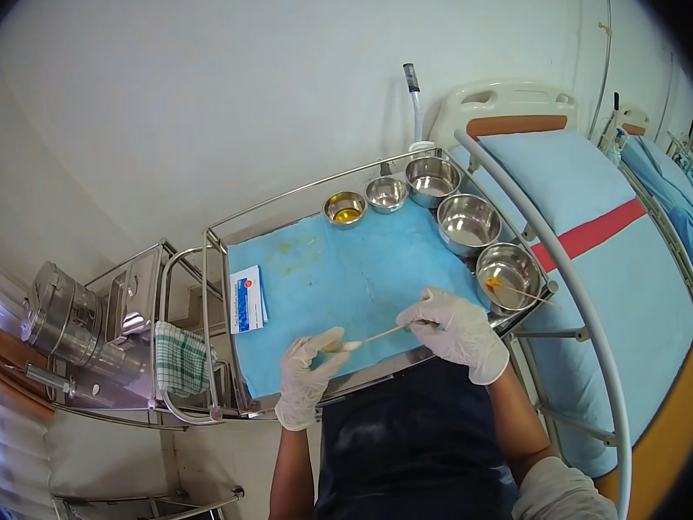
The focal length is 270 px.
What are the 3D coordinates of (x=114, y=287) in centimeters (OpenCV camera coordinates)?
(-67.8, 8.0, 55.3)

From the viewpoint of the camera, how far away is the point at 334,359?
33.3cm

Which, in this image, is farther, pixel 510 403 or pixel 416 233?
pixel 416 233

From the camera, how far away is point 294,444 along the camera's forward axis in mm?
314

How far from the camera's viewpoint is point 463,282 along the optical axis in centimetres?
42.5

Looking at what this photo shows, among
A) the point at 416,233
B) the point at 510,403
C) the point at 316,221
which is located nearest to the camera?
the point at 510,403

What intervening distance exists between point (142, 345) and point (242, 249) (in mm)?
520

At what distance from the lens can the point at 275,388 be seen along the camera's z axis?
0.381 m

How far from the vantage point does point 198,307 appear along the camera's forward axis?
1.370 meters

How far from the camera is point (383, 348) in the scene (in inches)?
15.12

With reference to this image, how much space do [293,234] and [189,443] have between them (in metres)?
1.425

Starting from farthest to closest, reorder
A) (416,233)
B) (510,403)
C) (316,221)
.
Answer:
(316,221) → (416,233) → (510,403)

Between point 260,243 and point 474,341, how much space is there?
44.6 cm

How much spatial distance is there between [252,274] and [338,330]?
0.225 m

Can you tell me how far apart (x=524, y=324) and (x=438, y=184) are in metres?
0.451

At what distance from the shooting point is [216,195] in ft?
4.333

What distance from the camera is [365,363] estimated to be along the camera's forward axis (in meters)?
0.383

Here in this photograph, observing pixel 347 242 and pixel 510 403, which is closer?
pixel 510 403

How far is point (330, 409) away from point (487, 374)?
0.439 metres

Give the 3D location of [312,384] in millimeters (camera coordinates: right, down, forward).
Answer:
(-44, 166, 324)

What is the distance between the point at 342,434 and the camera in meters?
0.482

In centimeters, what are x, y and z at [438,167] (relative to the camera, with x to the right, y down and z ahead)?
(19.7, -19.4, 51.6)
